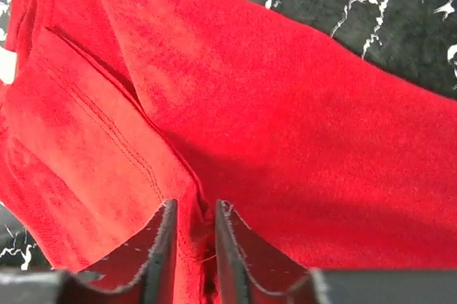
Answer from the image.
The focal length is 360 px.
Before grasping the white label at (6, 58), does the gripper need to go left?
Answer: Yes
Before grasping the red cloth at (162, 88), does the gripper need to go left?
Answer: Yes
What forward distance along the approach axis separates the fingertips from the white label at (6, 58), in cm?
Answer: 16.1 cm
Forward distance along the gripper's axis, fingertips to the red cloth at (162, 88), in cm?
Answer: 6.9 cm
